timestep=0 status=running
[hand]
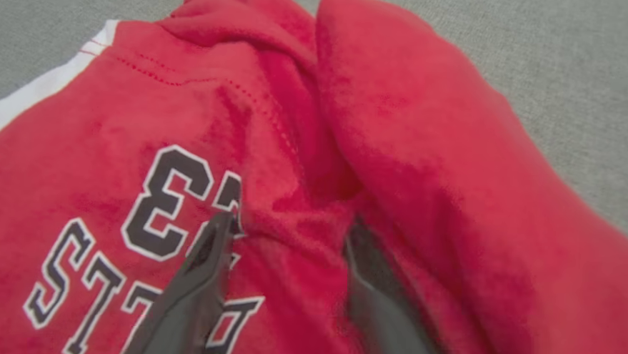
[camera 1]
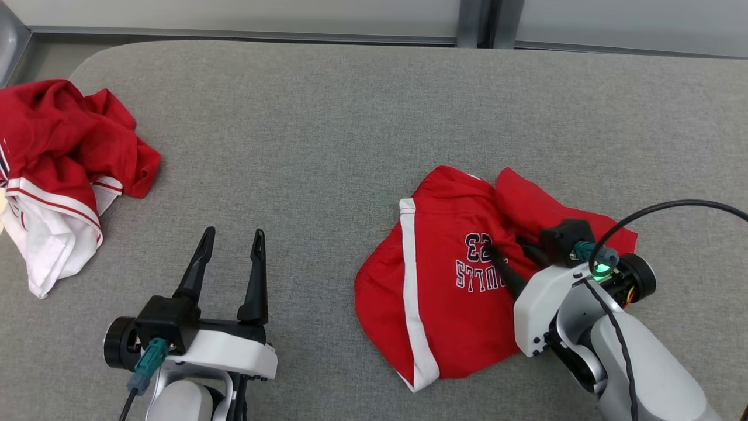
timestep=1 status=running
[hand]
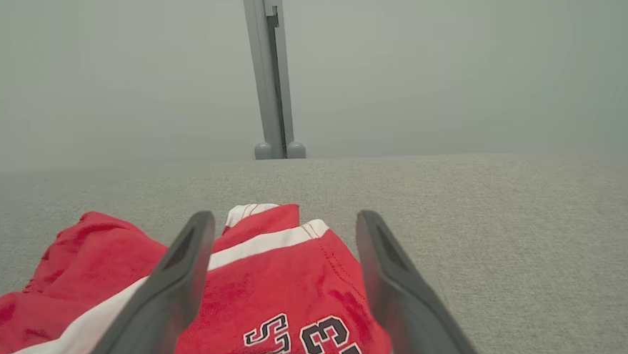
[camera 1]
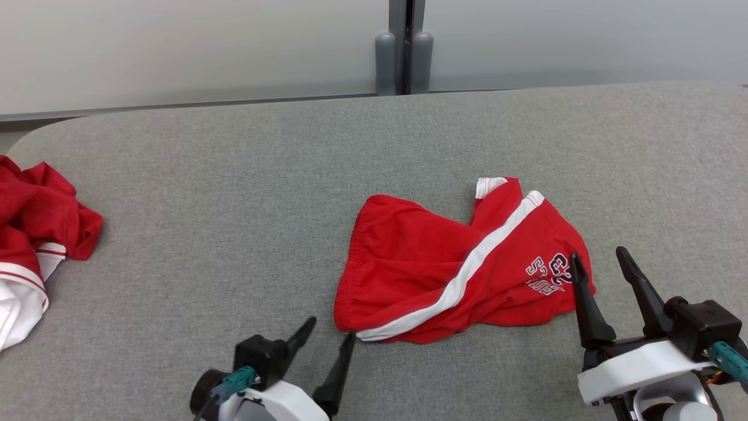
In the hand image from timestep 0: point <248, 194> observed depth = 8.9 centimeters.
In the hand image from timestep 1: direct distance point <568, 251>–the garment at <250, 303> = 24.1 centimeters.
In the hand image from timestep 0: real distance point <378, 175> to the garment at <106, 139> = 7.4 centimeters.
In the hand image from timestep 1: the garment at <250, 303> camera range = 19.0 centimeters.
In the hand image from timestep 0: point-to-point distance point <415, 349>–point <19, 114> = 12.4 centimeters.
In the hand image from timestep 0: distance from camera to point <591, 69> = 15.6 centimeters.
